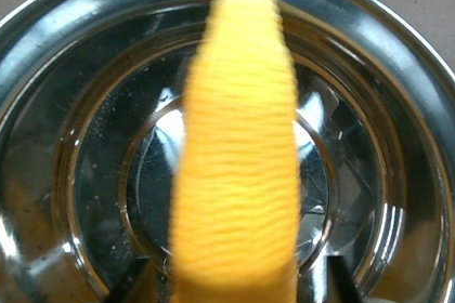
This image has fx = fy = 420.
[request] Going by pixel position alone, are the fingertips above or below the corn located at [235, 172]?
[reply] below
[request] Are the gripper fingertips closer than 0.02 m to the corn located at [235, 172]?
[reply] no
